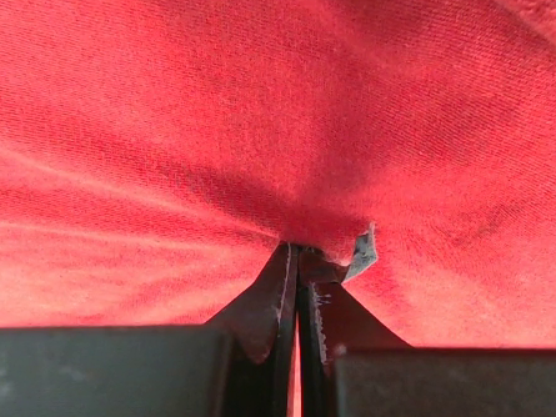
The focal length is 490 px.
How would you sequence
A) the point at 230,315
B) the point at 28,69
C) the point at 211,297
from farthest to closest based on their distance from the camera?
1. the point at 211,297
2. the point at 28,69
3. the point at 230,315

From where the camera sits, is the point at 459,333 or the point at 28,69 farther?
the point at 459,333

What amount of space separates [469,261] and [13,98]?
12.3cm

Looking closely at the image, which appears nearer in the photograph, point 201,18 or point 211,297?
point 201,18

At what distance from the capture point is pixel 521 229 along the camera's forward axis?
0.116 m

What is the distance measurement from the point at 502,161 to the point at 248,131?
5.8 centimetres

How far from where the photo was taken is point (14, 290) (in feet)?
0.626

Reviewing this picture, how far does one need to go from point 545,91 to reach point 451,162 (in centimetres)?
2.4

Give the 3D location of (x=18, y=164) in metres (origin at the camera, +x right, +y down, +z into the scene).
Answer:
(-0.071, -0.012, 0.138)

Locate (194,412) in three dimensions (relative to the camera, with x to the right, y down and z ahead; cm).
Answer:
(-0.6, 1.4, 3.3)

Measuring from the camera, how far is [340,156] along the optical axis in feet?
0.373

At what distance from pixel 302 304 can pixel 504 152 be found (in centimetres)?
5.3

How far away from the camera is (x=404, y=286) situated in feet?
0.484

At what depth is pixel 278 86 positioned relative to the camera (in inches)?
4.20

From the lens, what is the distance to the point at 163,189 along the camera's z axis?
0.429 feet

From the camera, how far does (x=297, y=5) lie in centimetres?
9.3

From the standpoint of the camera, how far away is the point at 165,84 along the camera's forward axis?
11.1 centimetres

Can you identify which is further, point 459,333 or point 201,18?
point 459,333

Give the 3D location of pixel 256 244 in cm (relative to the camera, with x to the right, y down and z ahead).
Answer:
(-0.6, 1.0, 14.6)

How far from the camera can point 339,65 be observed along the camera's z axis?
9.9 cm

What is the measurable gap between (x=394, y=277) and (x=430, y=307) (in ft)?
0.063

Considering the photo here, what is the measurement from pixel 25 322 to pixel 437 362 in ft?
0.691

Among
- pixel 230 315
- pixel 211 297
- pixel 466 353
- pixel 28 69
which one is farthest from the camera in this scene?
pixel 211 297
